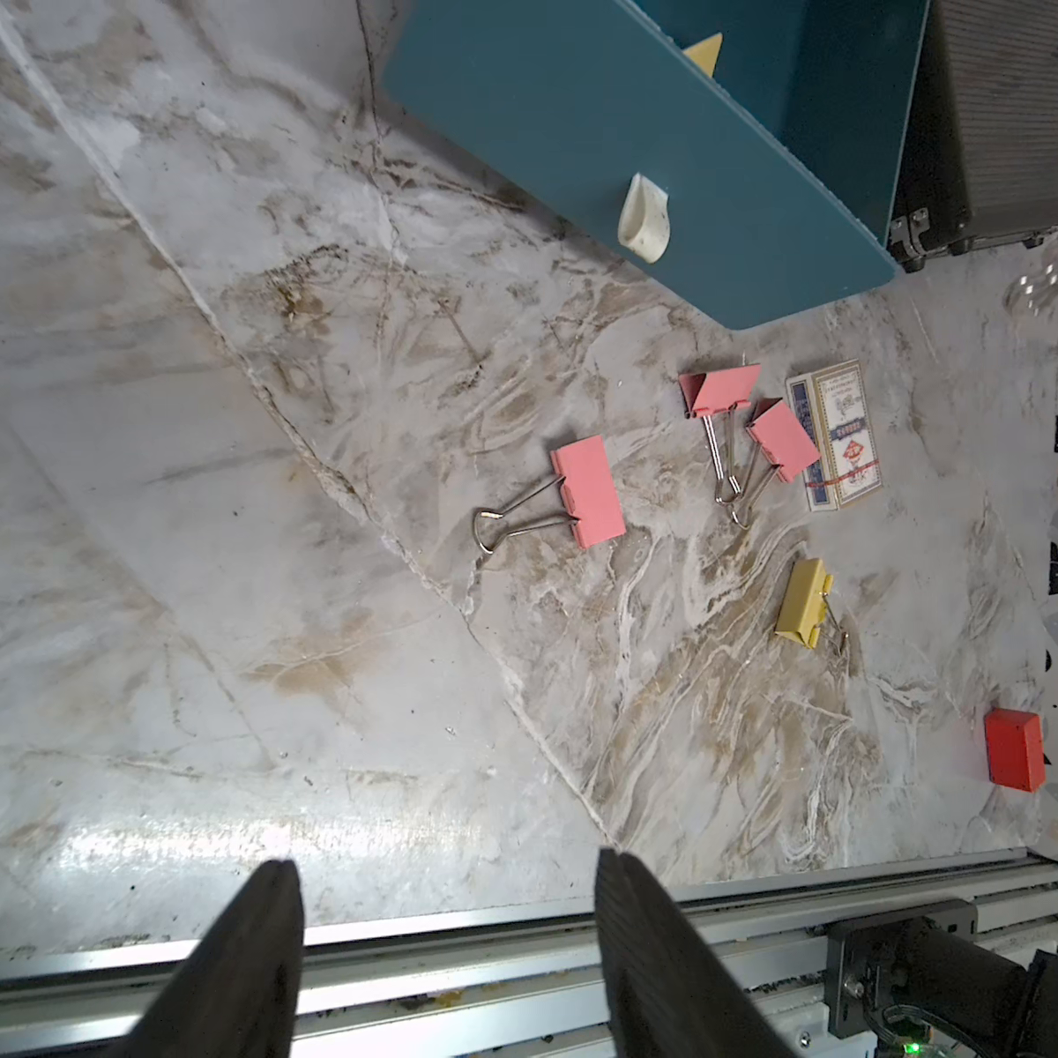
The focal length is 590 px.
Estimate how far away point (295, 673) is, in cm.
24.8
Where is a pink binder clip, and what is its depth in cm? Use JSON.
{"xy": [582, 465], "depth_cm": 30.3}
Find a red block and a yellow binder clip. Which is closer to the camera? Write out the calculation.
Red block: at (1011, 729), depth ≈ 51.6 cm
Yellow binder clip: at (811, 582), depth ≈ 38.4 cm
Depths: 38.4 < 51.6
Closer to the camera: yellow binder clip
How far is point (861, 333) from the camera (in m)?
0.450
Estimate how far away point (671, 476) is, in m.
0.352
